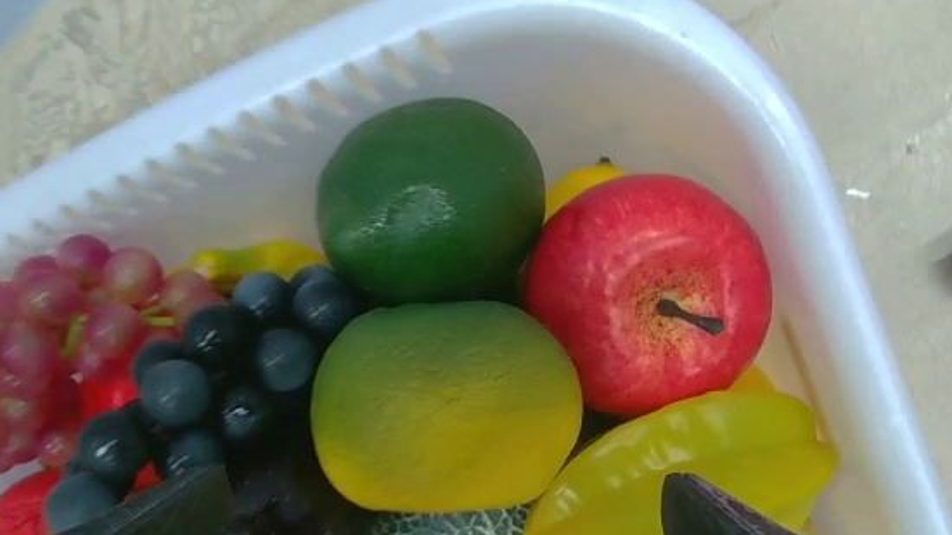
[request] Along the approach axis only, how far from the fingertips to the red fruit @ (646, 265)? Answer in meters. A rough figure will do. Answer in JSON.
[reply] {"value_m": 0.08}
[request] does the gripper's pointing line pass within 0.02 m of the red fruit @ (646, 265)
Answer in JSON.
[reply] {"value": false}
